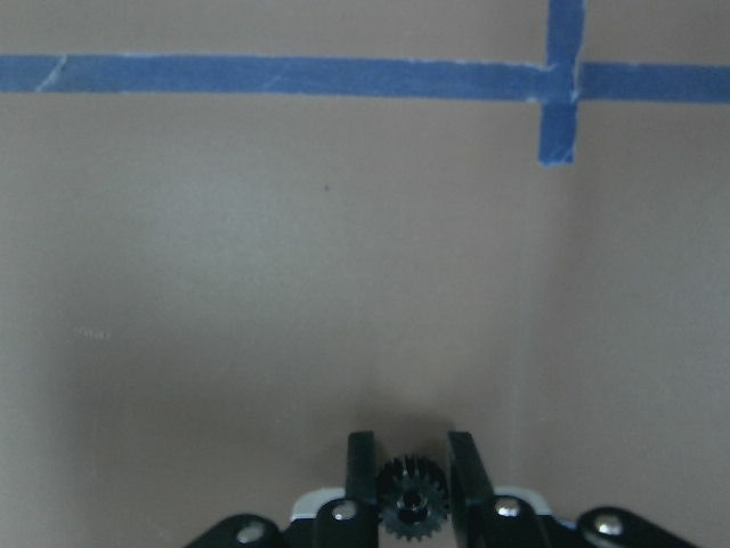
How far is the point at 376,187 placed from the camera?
147 millimetres

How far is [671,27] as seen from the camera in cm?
14.1

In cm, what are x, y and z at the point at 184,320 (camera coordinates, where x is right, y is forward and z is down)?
(-5.3, 15.3, 1.3)

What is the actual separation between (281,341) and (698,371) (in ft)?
0.396

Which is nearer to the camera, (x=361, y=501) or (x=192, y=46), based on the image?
(x=361, y=501)

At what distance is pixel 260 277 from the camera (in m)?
0.151

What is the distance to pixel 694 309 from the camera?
0.492ft

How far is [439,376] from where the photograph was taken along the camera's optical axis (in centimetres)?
15.4

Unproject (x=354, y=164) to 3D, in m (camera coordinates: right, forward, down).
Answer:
(-0.004, 0.147, -0.031)

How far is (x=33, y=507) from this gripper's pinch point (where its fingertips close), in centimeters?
11.6

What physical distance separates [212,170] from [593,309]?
114 millimetres

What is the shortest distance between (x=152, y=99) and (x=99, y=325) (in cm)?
6.6

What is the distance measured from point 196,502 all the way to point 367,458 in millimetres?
59

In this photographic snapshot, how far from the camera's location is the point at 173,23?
143 mm

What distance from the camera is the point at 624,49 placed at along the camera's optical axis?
0.142m

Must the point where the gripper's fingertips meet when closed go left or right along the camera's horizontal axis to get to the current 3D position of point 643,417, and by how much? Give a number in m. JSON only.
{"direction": "right", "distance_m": 0.068}

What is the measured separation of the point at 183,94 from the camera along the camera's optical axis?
5.73 inches

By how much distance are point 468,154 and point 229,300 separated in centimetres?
7.9

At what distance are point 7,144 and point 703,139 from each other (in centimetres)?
19.3

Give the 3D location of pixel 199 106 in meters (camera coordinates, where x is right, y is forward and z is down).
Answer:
(-0.047, 0.146, -0.047)

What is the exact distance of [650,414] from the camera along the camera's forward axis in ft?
0.505

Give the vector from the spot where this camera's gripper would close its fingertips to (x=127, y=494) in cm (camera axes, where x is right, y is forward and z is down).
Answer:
(-8.6, 0.0, 0.9)

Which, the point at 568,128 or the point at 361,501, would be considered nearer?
the point at 361,501

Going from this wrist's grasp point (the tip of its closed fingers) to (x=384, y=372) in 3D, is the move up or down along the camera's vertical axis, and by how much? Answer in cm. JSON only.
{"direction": "up", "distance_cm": 2.9}
